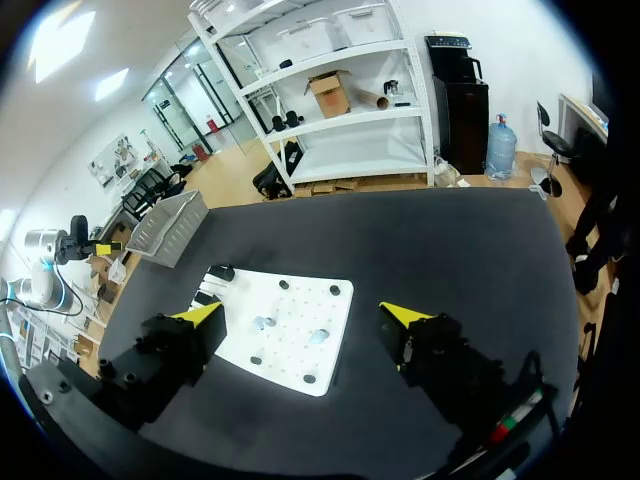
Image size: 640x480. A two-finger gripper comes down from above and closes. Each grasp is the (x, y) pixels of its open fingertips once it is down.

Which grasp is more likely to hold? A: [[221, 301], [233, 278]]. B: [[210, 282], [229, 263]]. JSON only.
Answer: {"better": "B", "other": "finger_hits_object"}

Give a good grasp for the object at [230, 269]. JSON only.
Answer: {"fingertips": [[220, 284], [230, 263]]}

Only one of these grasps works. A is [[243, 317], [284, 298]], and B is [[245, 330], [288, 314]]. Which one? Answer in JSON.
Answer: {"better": "B", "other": "misses"}

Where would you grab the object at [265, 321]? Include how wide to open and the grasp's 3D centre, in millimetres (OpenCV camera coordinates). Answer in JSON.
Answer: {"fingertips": [[260, 315], [270, 333]], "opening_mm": 34, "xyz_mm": [-60, 129, 277]}

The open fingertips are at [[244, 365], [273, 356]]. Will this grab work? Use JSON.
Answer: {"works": true}

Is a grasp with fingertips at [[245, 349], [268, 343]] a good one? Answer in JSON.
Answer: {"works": false, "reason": "misses"}

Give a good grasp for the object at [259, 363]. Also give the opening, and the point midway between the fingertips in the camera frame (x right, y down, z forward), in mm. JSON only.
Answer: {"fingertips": [[257, 372], [258, 350]], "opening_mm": 32, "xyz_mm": [-67, 174, 243]}

